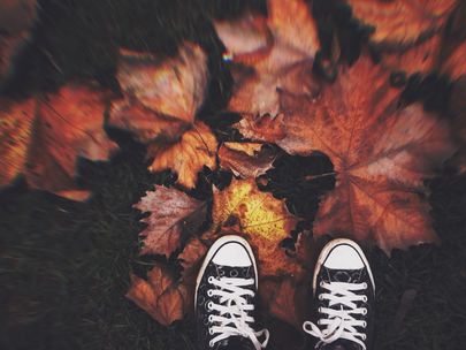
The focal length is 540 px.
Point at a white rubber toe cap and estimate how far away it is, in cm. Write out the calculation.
Location: (233, 256)
Opposite edges: (214, 255), (251, 259)
Size in the image = sqrt((251 - 214)^2 + (259 - 255)^2) = 37 px
Physical size: about 6.1 cm
Depth = focal length * physical size / size in the image = 540 * 6.1 / 37 = 89.0 cm
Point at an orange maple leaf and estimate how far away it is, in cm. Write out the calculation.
Location: (368, 156)
Opposite edges: (334, 84), (410, 243)
Size in the image = sqrt((410 - 334)^2 + (243 - 84)^2) = 176 px
Physical size: about 25.1 cm
Depth = focal length * physical size / size in the image = 540 * 25.1 / 176 = 77.0 cm
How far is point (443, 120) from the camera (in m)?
0.759
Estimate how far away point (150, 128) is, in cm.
80.0
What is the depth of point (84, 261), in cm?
92.0
